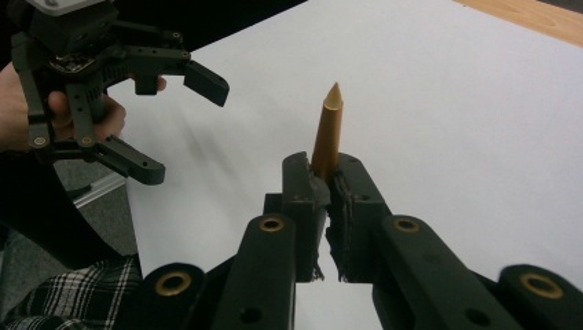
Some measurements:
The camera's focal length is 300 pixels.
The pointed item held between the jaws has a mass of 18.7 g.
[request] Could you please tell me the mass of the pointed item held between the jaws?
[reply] The pointed item held between the jaws has a mass of 18.7 g.
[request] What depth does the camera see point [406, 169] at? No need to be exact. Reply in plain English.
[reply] Point [406, 169] has a depth from the camera of 272 millimeters.
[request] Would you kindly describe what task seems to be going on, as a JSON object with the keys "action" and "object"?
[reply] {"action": "holding between the gripper's jaws", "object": "gold-coloured pointed item"}
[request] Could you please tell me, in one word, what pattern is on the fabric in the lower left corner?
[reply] Plaid
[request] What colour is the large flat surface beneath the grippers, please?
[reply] The large flat surface is white.
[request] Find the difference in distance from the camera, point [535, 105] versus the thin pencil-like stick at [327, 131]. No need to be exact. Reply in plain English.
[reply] Compared with the thin pencil-like stick at [327, 131], point [535, 105] is farther from the lens by 200 millimeters.
